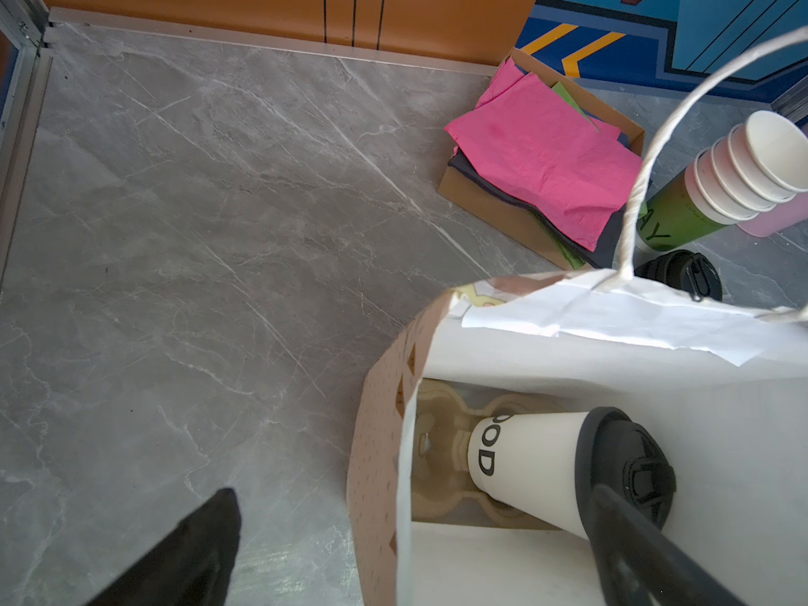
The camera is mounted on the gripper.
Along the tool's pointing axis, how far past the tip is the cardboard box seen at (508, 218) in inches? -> For the fingertips to be even with the cardboard box seen at (508, 218), the arm must advance 13.7 in.
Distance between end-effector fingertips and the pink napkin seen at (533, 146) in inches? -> Right now, the pink napkin seen at (533, 146) is 17.1 in from the gripper tips.
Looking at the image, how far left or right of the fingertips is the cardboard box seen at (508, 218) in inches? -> The off-center distance of the cardboard box seen at (508, 218) from the gripper centerline is 4.6 in to the right.
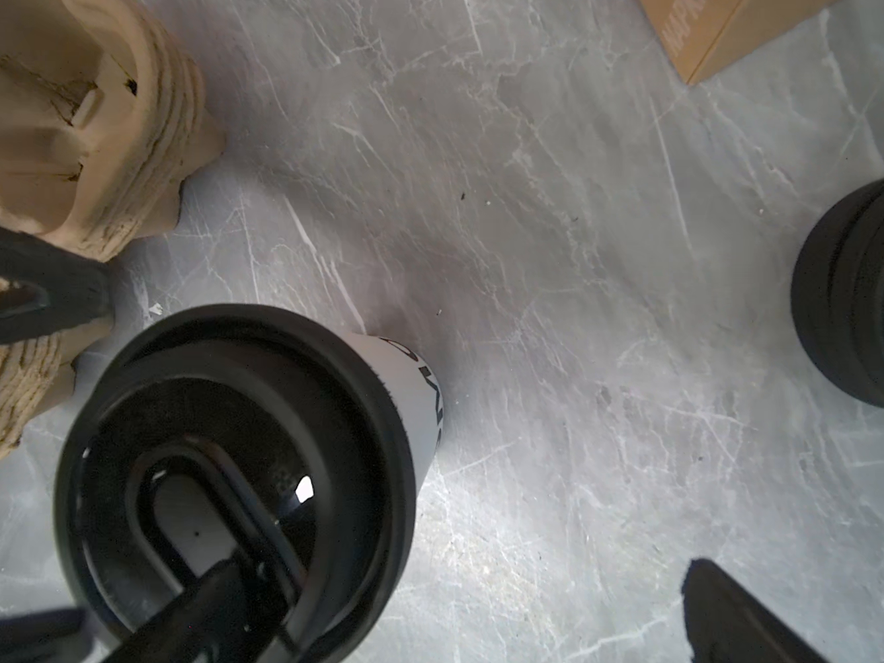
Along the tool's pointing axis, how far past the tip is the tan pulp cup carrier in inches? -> For the fingertips to be even with the tan pulp cup carrier, the arm must advance 6.8 in.
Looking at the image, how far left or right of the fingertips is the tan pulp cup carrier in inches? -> The off-center distance of the tan pulp cup carrier from the gripper centerline is 7.5 in to the left.
